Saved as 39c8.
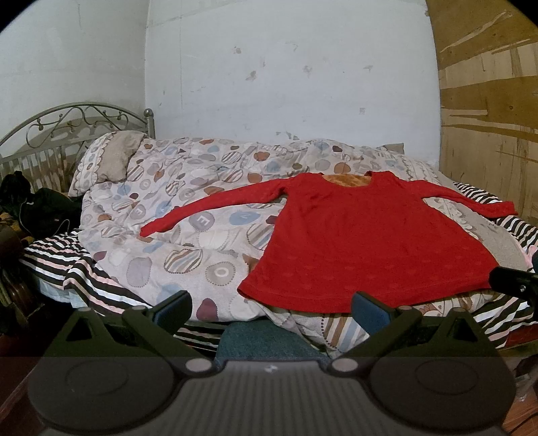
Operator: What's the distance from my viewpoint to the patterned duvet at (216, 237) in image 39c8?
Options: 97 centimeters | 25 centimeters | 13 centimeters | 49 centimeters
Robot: 49 centimeters
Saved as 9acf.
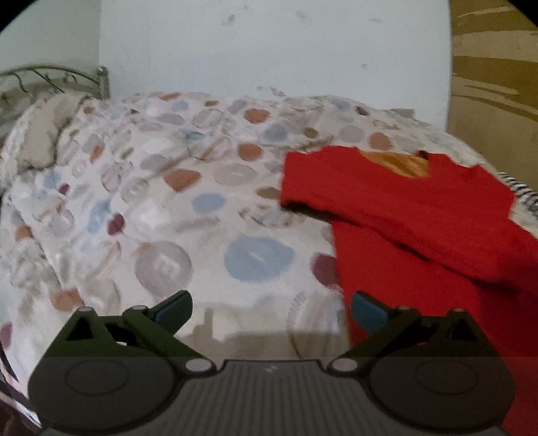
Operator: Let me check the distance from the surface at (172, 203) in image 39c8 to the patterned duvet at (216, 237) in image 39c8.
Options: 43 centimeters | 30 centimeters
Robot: 30 centimeters
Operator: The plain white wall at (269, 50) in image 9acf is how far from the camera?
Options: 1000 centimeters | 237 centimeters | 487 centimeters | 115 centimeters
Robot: 115 centimeters
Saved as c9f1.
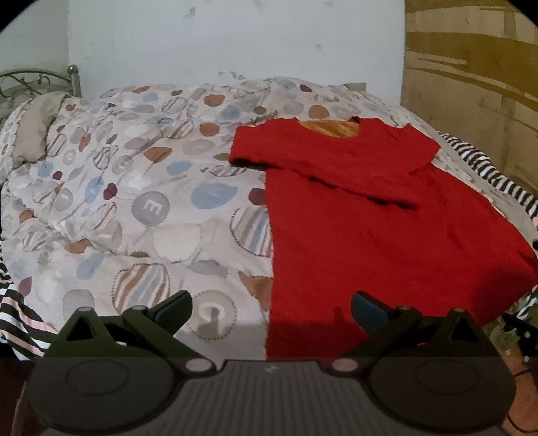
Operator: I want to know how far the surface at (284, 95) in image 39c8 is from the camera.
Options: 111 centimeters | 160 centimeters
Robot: 160 centimeters
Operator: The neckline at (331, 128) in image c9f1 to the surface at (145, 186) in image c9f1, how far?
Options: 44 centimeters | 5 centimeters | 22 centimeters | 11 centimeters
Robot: 44 centimeters
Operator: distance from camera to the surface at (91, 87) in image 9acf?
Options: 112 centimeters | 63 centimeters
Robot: 112 centimeters
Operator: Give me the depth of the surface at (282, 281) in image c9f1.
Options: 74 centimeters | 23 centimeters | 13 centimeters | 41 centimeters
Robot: 23 centimeters
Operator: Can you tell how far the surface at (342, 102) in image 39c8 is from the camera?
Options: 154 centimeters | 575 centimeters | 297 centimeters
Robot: 154 centimeters
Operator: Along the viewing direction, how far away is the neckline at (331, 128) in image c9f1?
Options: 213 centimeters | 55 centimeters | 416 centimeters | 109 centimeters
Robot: 55 centimeters
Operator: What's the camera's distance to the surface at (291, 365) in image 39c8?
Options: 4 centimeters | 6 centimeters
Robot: 6 centimeters
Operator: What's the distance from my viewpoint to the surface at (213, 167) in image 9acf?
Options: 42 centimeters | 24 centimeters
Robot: 42 centimeters
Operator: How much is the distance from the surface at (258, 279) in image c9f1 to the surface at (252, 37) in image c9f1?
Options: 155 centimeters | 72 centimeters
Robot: 155 centimeters
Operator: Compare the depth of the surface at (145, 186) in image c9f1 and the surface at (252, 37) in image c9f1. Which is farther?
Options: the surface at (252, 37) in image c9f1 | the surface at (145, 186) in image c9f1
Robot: the surface at (252, 37) in image c9f1
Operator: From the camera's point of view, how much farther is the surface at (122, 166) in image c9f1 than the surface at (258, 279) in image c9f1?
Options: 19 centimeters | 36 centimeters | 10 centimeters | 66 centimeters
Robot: 19 centimeters
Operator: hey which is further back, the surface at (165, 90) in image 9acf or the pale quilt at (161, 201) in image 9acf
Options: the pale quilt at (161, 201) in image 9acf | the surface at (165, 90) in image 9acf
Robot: the surface at (165, 90) in image 9acf
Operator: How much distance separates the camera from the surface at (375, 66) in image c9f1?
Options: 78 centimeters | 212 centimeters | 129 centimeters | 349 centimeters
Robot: 129 centimeters
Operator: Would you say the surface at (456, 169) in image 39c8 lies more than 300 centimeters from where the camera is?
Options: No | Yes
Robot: No
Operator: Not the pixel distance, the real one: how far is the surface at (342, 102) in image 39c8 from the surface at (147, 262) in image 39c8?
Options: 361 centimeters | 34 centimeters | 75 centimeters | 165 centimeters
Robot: 165 centimeters
